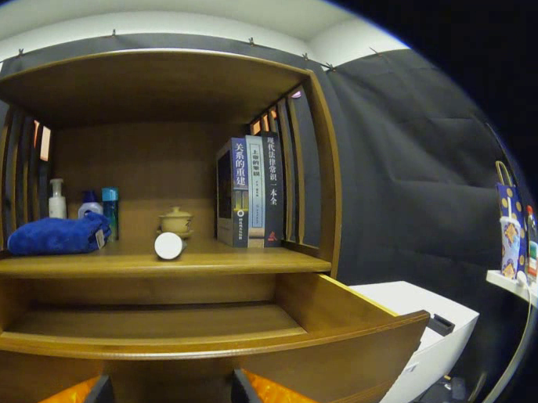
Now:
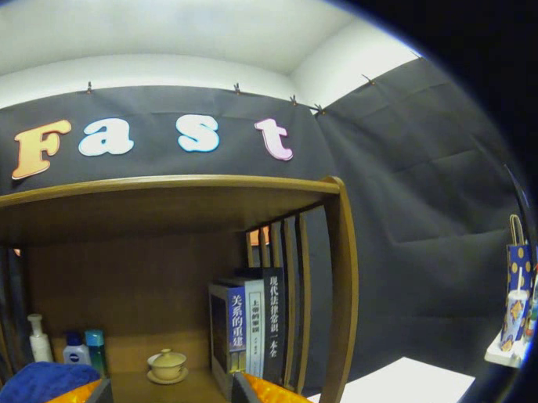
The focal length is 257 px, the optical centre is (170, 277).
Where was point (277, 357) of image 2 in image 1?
[277, 205]
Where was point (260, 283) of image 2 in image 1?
[259, 139]
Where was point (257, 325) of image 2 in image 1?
[257, 171]
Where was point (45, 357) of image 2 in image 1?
[60, 215]
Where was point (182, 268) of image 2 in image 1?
[193, 146]
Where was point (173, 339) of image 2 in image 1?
[182, 204]
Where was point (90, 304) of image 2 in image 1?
[108, 173]
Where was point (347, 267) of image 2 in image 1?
[323, 116]
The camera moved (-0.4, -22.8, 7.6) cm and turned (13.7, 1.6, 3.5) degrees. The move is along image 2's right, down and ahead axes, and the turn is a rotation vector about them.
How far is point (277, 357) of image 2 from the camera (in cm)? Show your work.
Same point in image 1: (277, 205)
Lens distortion: too large to triangulate
Depth by eye: about 42.1 cm
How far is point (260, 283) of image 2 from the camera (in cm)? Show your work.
Same point in image 1: (259, 139)
Lens distortion: too large to triangulate
Depth by eye: about 41.1 cm
